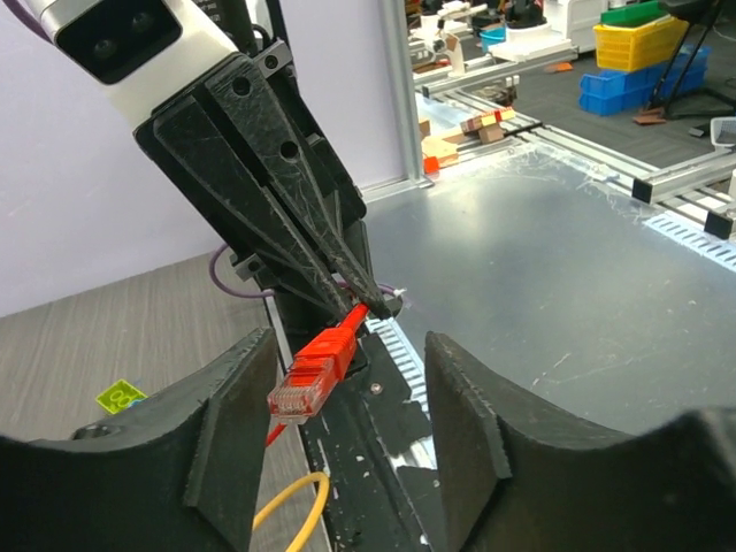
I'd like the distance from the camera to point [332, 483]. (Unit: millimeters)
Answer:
About 395 millimeters.
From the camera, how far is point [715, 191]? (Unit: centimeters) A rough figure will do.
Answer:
Looks like 66 centimeters.
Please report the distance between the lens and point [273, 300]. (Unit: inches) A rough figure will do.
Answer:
Its depth is about 25 inches.
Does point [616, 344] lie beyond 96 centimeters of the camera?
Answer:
No
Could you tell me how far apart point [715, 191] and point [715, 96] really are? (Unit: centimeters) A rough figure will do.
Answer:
It's about 337 centimeters.
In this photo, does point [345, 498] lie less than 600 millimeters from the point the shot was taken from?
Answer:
Yes
